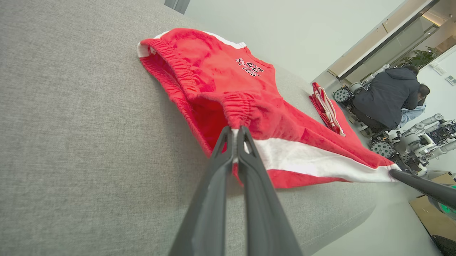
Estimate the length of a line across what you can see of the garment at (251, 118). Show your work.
Physical size ≈ 29.4 cm
Edges: (145, 39), (334, 181)
Size in pixels = sqrt((334 - 145)^2 + (181 - 39)^2) = 236 px
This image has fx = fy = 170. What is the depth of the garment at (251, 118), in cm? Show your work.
Distance = focal length * physical size / size in pixels = 170 * 29.4 / 236 = 21.2 cm
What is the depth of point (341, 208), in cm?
31.0
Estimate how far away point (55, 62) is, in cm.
14.9
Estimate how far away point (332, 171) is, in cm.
22.4
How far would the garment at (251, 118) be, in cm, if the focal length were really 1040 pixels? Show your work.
Distance = focal length * physical size / size in pixels = 1040 * 29.4 / 236 = 129.6 cm
